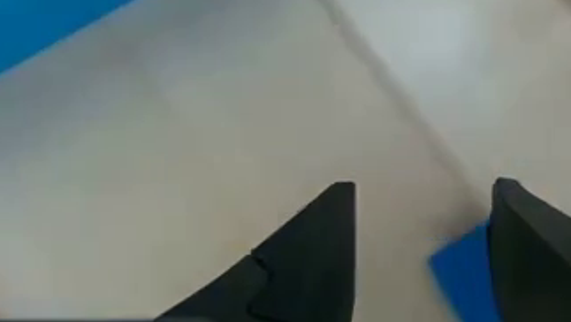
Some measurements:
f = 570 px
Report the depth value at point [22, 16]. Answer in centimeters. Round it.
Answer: 11
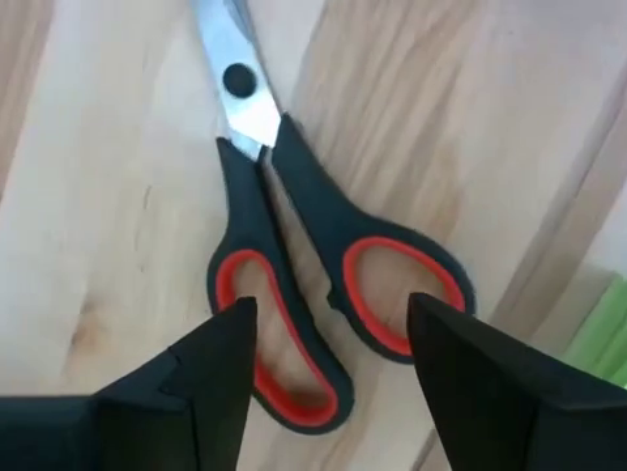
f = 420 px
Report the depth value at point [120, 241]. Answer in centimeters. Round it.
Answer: 15
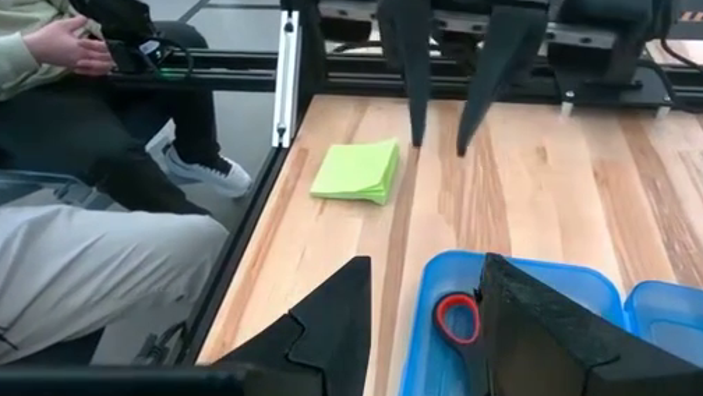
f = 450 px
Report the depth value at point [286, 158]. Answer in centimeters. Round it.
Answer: 50
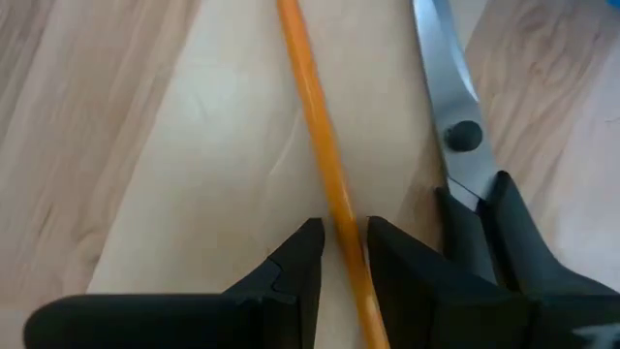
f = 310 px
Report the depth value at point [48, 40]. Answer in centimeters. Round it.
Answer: 10
